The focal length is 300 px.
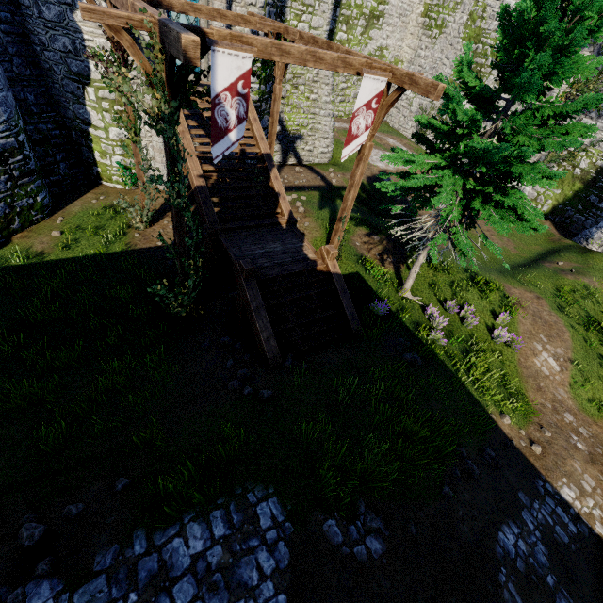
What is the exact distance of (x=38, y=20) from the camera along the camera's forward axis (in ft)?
37.8

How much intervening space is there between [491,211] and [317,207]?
28.0ft

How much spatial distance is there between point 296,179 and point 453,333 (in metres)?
12.6

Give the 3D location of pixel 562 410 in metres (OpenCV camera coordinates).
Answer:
(9.30, 3.87, 10.73)

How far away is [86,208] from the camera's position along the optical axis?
1387 cm

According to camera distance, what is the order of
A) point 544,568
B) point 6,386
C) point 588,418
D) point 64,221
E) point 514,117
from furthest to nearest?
point 64,221
point 588,418
point 514,117
point 6,386
point 544,568

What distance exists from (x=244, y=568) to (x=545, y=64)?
11.1 metres

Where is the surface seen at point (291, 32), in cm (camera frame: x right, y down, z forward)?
(-36, -980, 1098)

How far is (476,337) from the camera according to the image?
39.4 ft

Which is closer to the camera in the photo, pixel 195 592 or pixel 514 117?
pixel 195 592

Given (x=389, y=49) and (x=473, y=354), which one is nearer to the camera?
(x=473, y=354)

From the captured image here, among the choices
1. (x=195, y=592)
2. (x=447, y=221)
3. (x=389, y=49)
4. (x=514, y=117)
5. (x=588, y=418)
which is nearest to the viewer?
(x=195, y=592)

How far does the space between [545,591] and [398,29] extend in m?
39.2

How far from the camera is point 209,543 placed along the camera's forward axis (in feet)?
14.1

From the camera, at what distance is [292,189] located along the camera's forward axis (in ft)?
56.4

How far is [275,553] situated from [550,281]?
715 inches

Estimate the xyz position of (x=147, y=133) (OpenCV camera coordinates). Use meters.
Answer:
(-7.38, -8.06, 14.45)

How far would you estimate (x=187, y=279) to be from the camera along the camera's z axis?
9.23m

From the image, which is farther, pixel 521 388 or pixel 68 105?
pixel 68 105

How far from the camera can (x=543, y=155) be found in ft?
76.4

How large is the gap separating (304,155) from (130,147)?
38.4 feet

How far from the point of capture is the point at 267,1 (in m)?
13.5

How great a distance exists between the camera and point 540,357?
12000 millimetres
